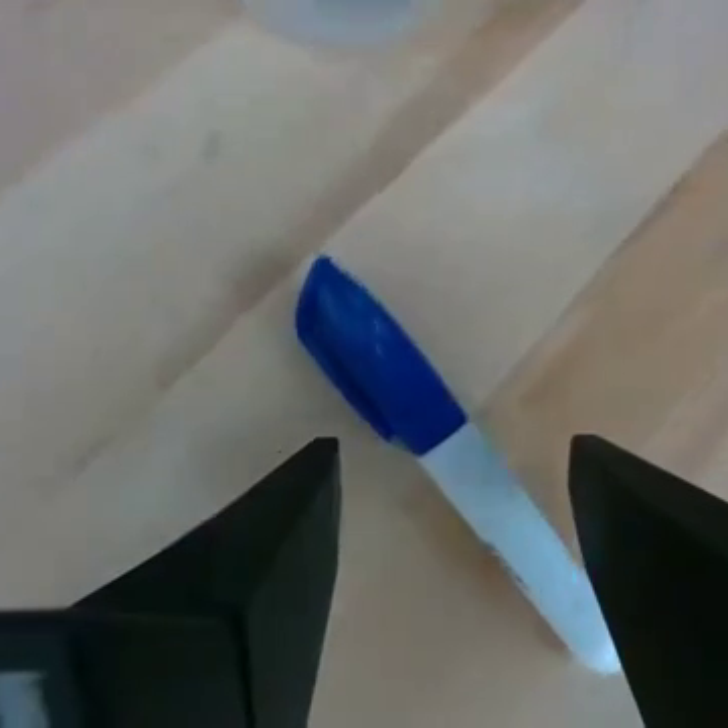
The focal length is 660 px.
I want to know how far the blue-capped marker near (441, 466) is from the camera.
about 4.7 inches
